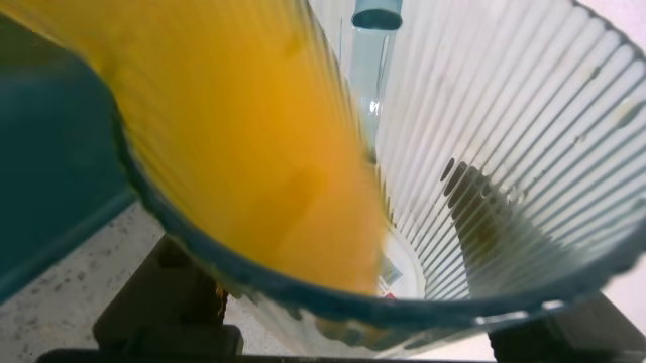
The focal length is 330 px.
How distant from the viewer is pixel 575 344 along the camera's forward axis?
0.065 meters

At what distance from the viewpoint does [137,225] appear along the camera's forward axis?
176 mm

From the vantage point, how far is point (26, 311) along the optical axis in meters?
0.132

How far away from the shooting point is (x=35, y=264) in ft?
0.439

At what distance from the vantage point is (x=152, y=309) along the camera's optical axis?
6.8 cm

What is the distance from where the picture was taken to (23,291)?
131 millimetres

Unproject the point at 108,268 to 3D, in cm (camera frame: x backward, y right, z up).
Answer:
(-16.1, -10.5, -4.2)

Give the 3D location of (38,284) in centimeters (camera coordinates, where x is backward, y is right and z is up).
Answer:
(-13.5, -11.8, -4.2)

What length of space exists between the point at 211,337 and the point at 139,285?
0.023 meters

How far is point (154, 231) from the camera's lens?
18.5 cm

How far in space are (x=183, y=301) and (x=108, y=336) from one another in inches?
0.56

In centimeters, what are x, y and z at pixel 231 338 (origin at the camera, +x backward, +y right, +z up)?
(-6.3, -1.7, -3.0)

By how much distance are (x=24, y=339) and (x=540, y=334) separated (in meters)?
0.180

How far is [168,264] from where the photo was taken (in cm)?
7.9

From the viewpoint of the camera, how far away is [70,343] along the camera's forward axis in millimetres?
145
